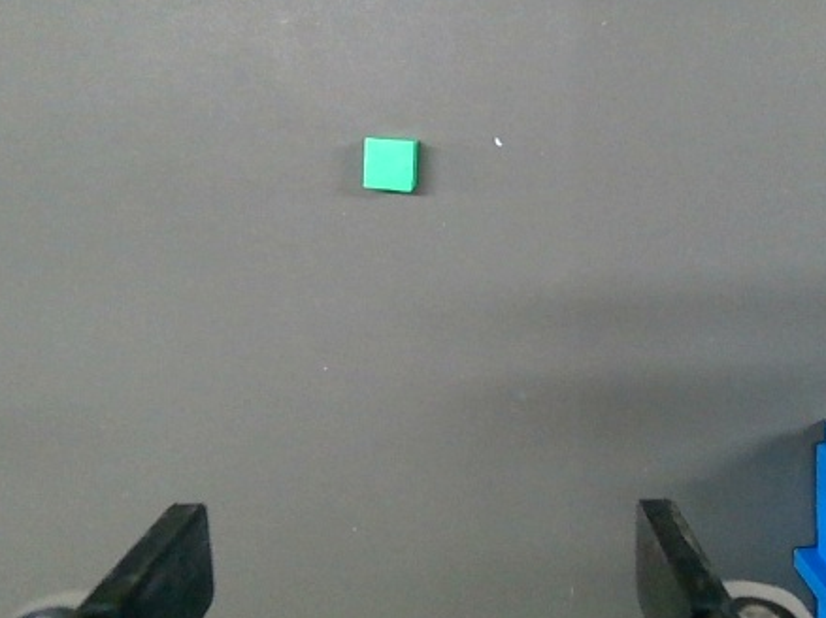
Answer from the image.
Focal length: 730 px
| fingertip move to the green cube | 5 cm to the left, then 11 cm up, then 38 cm forward. |
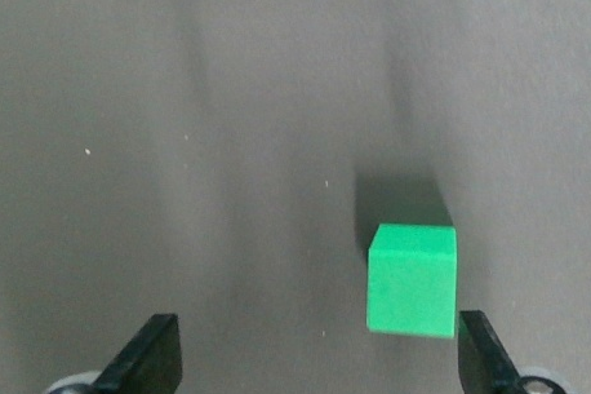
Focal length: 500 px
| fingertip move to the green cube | 3 cm to the right, then 2 cm up, then 4 cm forward. |
